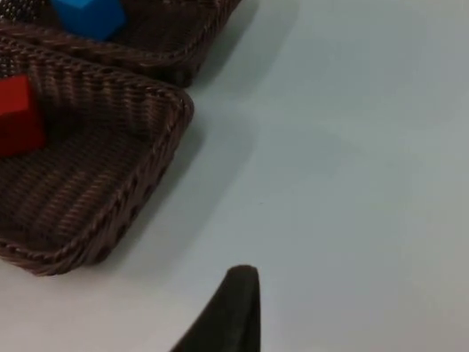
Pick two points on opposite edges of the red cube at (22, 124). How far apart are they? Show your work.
Real size ≈ 7.2 cm
Edges: (22, 75), (22, 152)
Size in pixels = 152 − 75 = 77 px
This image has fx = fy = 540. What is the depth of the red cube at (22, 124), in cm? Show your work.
Depth = focal length × real size ÷ size in pixels = 540 × 7.2 ÷ 77 = 50.5 cm
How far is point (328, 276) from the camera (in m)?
0.427
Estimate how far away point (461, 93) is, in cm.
54.6
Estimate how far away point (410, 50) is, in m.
0.595
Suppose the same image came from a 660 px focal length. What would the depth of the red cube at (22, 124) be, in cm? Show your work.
Depth = focal length × real size ÷ size in pixels = 660 × 7.2 ÷ 77 = 61.7 cm
